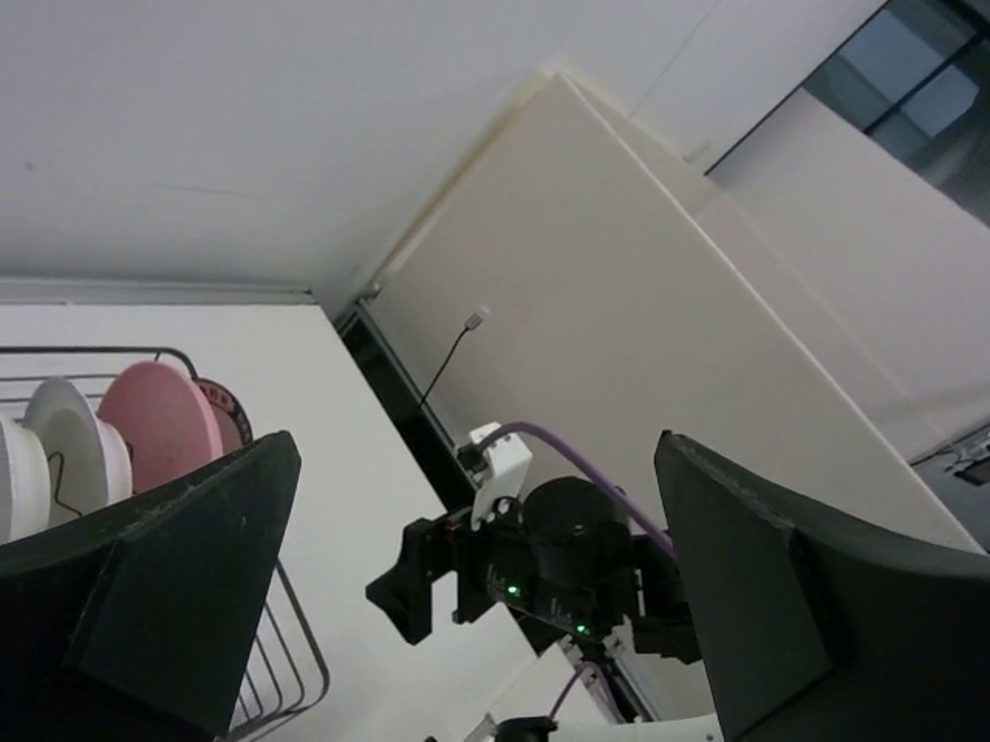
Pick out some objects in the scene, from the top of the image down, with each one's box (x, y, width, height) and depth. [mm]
- metal dish rack: [0, 346, 331, 396], 640 mm
- pink plate: [97, 362, 126, 131], 557 mm
- white plate: [25, 379, 106, 147], 496 mm
- white plate: [0, 417, 51, 127], 450 mm

